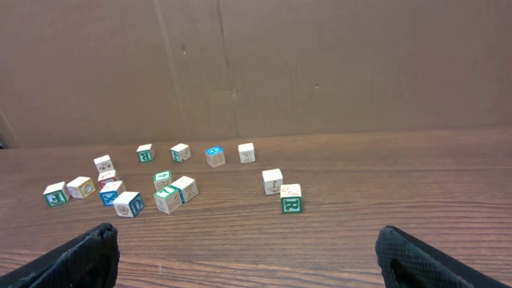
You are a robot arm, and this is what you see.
Question: If the robot picked up the blue-marked cube at x=114, y=188, would it need to carry it left or right to reach the teal-lettered cube at x=290, y=190? Return JSON.
Answer: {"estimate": "right"}

Question: Where the small white-sided wooden cube at x=273, y=176 is the reference, is the blue-marked cube at x=114, y=188 right or left of it in the photo? Return JSON.
Answer: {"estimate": "left"}

Question: In terms of width, is the small white-sided wooden cube at x=273, y=176 smaller than 0.076m? Return JSON.
Answer: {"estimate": true}

Question: In the robot's view, is the teal-lettered cube at x=290, y=190 wider than 0.04m? Return JSON.
Answer: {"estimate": false}

